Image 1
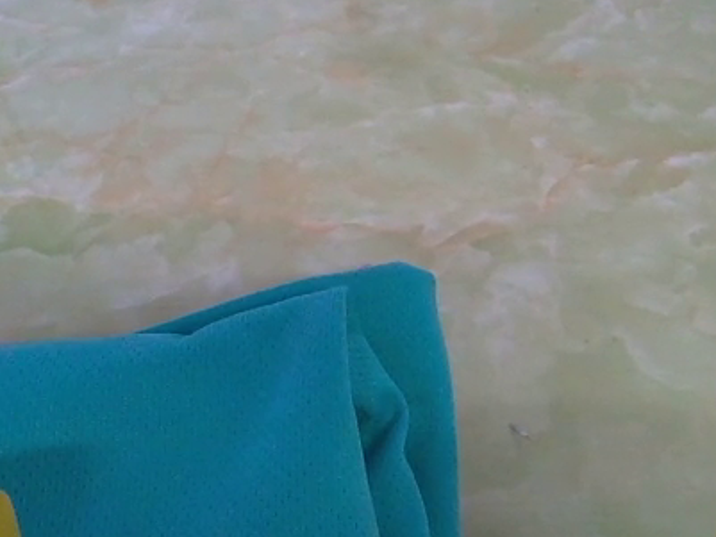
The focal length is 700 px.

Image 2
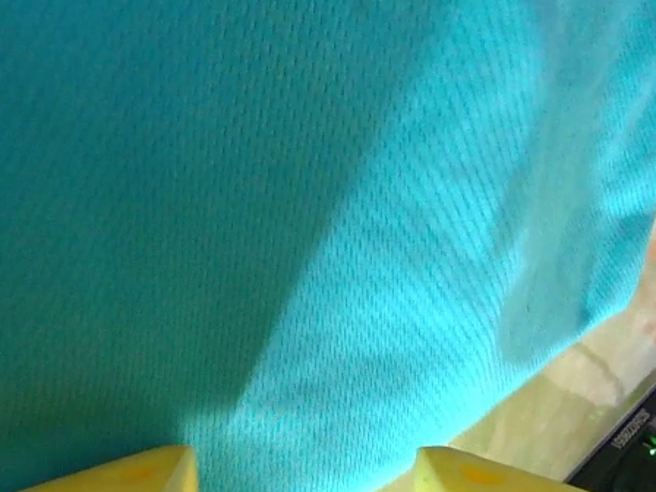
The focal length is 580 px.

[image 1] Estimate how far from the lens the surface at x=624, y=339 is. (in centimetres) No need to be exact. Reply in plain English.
Around 20 centimetres.
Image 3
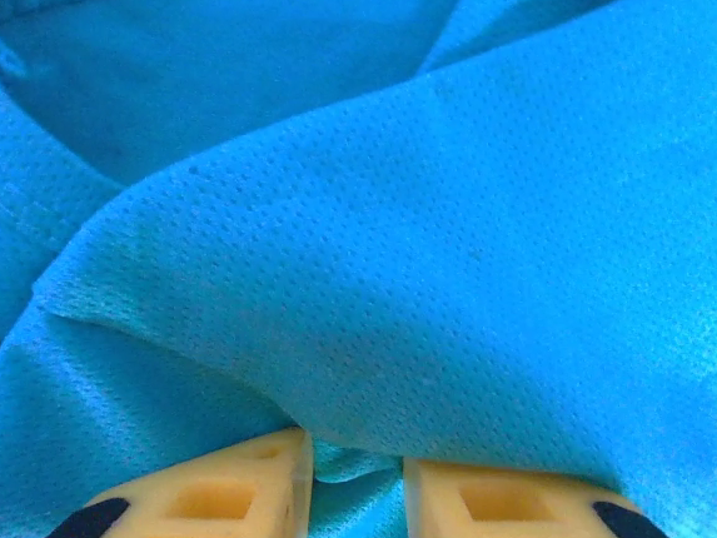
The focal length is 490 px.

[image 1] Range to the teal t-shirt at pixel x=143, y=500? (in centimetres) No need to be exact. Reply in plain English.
It's roughly 12 centimetres from the lens.
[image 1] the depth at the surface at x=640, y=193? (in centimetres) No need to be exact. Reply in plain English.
I'd estimate 24 centimetres.
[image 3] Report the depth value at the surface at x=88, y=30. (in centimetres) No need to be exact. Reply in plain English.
The camera is 10 centimetres from the surface at x=88, y=30.
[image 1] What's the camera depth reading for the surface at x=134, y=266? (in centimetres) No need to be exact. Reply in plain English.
Looks like 23 centimetres.
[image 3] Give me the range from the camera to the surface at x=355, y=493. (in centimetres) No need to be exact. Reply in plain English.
I'd say 9 centimetres.
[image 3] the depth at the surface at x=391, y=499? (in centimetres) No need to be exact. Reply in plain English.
Looks like 9 centimetres.
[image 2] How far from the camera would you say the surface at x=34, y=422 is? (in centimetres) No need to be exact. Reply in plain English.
About 7 centimetres from the camera.
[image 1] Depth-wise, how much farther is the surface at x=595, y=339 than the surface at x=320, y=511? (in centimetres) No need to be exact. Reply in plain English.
Looks like 9 centimetres.
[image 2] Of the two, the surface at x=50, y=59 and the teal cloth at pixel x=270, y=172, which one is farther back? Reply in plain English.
The teal cloth at pixel x=270, y=172 is more distant.
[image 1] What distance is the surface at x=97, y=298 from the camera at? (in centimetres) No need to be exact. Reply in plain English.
About 22 centimetres from the camera.
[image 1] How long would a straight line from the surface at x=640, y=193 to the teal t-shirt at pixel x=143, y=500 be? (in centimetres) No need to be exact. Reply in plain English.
I'd say 19 centimetres.
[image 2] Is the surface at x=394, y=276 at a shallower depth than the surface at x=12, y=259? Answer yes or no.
No
